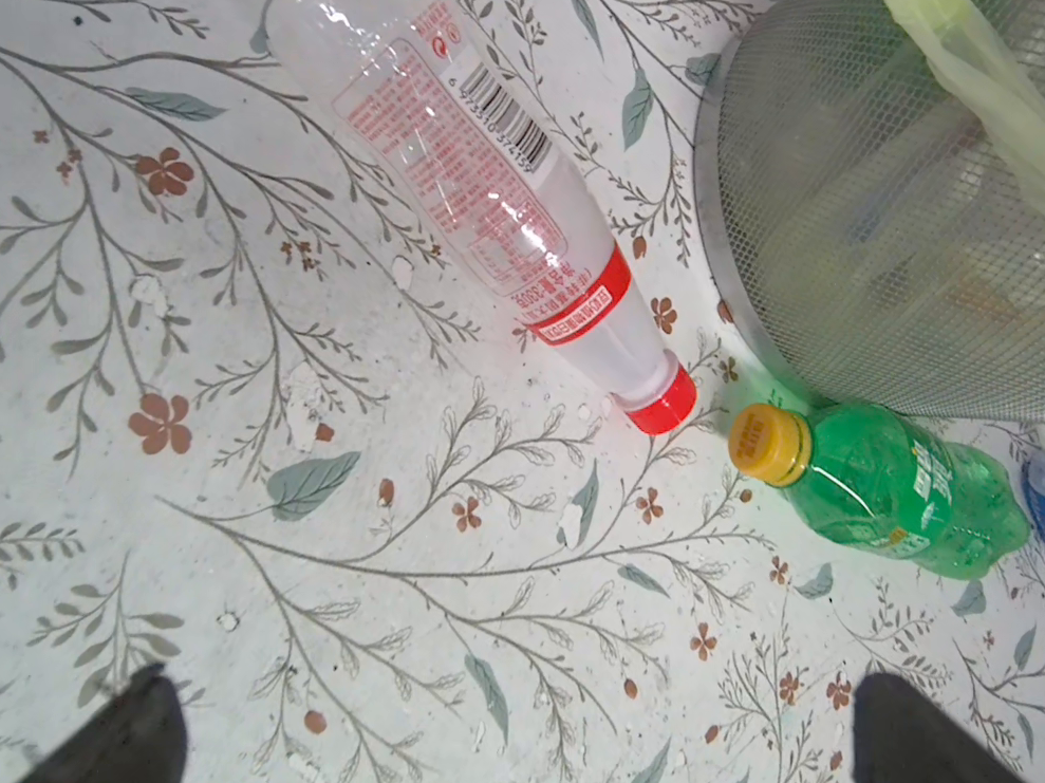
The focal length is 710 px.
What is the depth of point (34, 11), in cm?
21.8
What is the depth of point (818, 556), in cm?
34.5
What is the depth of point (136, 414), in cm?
21.8
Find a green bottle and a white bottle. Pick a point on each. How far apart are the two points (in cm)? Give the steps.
Green bottle: pixel (899, 493), depth ≈ 29.9 cm
White bottle: pixel (371, 36), depth ≈ 20.3 cm
Offset across the image ≈ 24.8 cm
Depth offset = 29.9 - 20.3 = 9.6 cm
Straight-line distance = sqrt(offset across the image^2 + depth offset^2) = sqrt(24.8^2 + 9.6^2) = 26.6 cm
